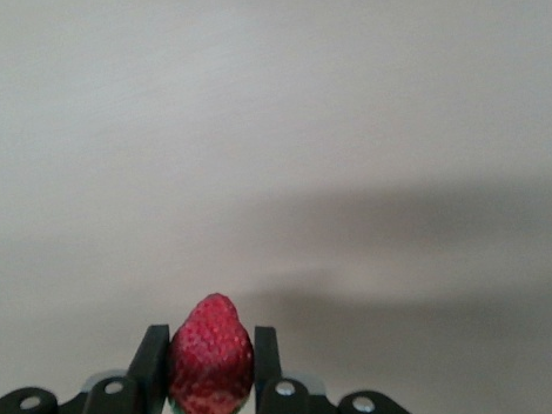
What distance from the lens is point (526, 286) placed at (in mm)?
220

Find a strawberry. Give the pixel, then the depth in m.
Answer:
(210, 360), 0.141 m

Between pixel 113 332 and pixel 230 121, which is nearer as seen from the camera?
pixel 230 121

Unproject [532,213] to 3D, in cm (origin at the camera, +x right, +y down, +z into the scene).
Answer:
(11.6, 0.3, 21.5)

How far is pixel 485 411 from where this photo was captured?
0.230 meters

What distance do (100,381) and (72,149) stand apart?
0.147 m

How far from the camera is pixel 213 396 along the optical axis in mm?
139

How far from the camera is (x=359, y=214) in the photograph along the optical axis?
22.1 cm

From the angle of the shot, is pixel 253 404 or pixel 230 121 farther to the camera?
pixel 253 404

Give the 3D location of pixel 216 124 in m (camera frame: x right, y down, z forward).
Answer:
(-0.029, -0.041, 0.221)

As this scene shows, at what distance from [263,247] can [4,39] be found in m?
0.173

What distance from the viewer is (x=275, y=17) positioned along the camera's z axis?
21.1cm

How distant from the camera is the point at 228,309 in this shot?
6.16 inches

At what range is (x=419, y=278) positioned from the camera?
22.3 cm

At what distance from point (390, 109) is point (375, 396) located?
138 millimetres

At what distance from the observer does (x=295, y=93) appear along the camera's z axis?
215mm

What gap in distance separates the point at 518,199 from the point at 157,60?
0.182 meters

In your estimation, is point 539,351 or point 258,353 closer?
point 258,353
